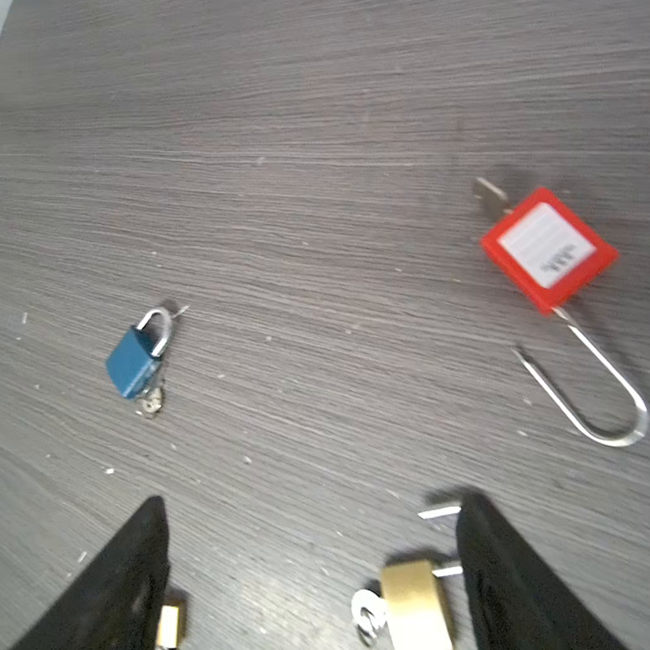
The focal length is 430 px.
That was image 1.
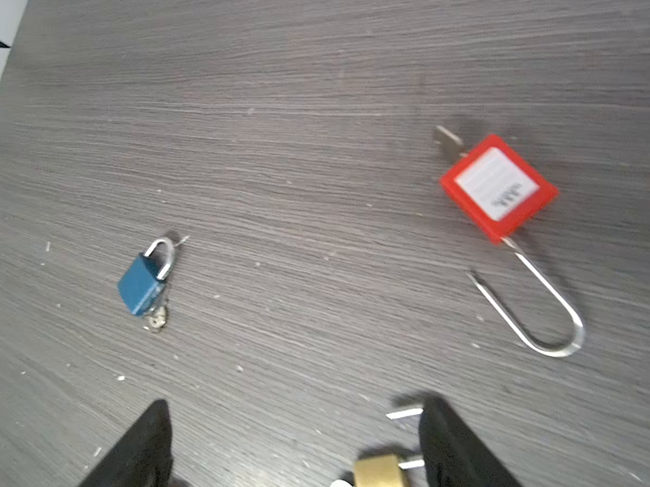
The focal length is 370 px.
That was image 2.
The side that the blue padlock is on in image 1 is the left.
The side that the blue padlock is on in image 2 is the left.
